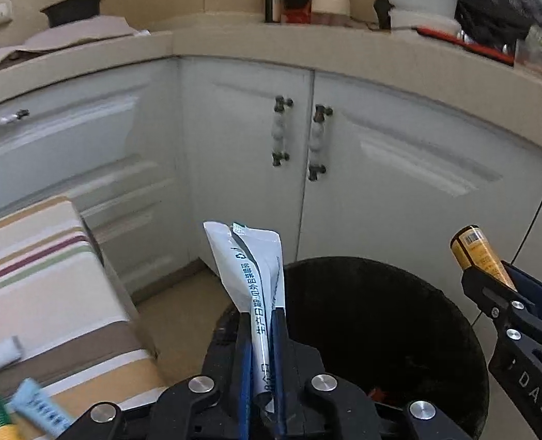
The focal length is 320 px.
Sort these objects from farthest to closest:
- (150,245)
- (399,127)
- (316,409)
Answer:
(150,245)
(399,127)
(316,409)

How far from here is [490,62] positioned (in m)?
0.218

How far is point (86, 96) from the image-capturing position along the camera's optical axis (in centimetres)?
54.8

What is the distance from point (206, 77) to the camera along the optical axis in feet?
1.993

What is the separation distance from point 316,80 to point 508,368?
0.424 metres

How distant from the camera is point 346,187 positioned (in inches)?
18.06

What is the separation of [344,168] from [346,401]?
40.8 cm

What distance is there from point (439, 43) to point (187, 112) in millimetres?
603

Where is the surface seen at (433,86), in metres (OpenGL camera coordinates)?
(0.169, 0.142, -0.279)

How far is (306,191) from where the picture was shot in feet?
1.730

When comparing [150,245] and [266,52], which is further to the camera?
[150,245]

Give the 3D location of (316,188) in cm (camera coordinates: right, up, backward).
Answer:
(7.4, 5.1, -50.4)

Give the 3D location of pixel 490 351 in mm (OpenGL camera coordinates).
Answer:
(312, -177, -338)

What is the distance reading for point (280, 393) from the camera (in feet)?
0.253

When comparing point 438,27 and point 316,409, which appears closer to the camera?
point 316,409

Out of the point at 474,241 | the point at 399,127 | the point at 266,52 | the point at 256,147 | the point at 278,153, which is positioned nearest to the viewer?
the point at 474,241

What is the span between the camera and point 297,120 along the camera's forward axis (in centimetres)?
47.5

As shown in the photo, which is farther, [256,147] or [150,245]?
[150,245]

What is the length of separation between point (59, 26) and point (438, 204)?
96.6 centimetres

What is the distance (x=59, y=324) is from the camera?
181mm

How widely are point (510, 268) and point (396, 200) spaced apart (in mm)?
262

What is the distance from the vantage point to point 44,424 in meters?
0.111

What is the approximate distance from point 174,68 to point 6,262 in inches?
22.94
